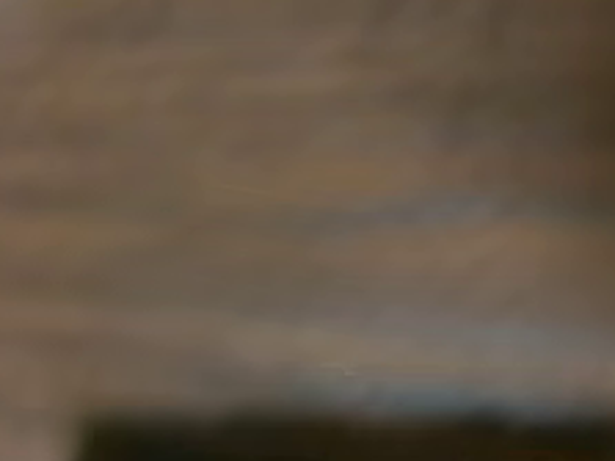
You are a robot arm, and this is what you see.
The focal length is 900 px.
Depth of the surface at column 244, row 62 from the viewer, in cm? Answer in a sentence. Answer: It's about 19.3 cm away.
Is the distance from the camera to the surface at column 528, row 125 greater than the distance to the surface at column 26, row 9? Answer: no
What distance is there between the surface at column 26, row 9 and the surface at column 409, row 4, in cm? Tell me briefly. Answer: Looks like 8.2 cm.
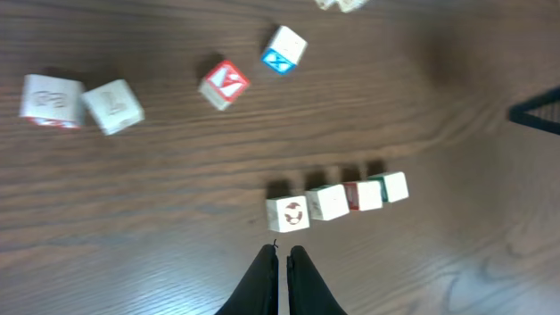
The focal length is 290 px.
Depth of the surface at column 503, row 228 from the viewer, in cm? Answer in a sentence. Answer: It's about 45.3 cm away.
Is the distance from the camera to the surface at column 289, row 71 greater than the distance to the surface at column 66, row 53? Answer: yes
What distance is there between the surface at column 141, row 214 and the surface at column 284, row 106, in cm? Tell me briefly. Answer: Looks like 17.4 cm.
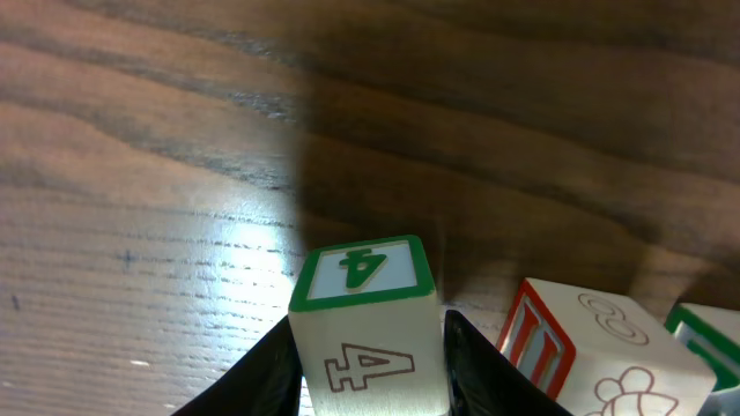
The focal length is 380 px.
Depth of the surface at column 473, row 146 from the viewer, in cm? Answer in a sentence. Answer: It's about 9.1 cm away.
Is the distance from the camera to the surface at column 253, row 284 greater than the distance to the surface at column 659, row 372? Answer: yes
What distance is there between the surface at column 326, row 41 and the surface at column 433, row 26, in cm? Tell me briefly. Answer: Looks like 2.4 cm.
